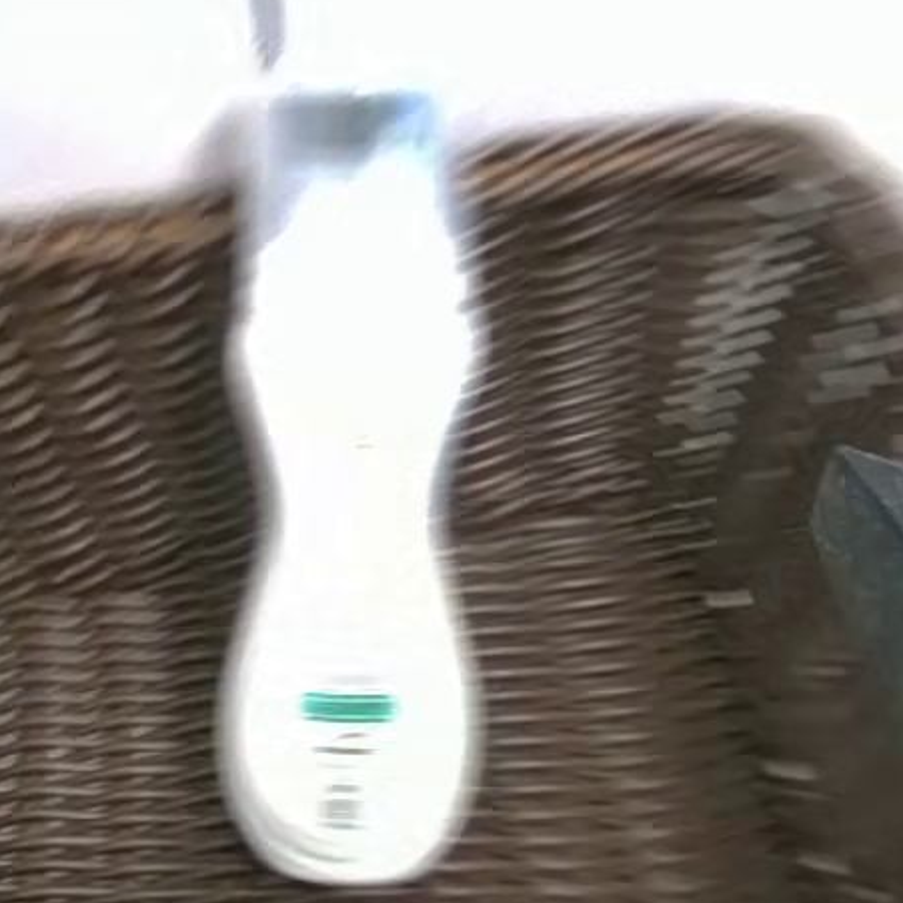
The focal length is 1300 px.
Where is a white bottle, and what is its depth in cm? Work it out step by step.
Location: (347, 593)
Endpoints: (336, 91), (364, 885)
Apparent span = sqrt((364 - 336)^2 + (885 - 91)^2) = 794 px
Physical span ≈ 14.6 cm
Distance from the camera = focal length * physical span / apparent span = 1300 * 14.6 / 794 = 23.9 cm
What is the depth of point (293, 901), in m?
0.282
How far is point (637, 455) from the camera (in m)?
0.311
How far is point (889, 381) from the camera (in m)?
0.233
